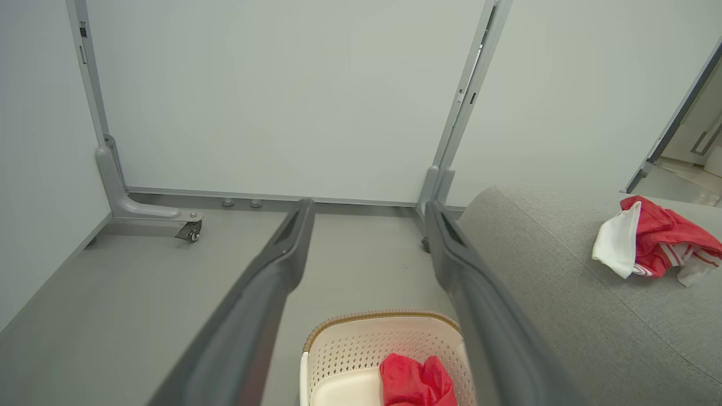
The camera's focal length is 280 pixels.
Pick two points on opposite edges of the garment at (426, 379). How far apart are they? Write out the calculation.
True span ≈ 12.2 cm
Endpoints: (382, 379), (450, 379)
Span in pixels = 450 - 382 = 68 px
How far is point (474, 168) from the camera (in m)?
1.002
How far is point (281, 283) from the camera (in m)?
0.078
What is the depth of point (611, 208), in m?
0.579
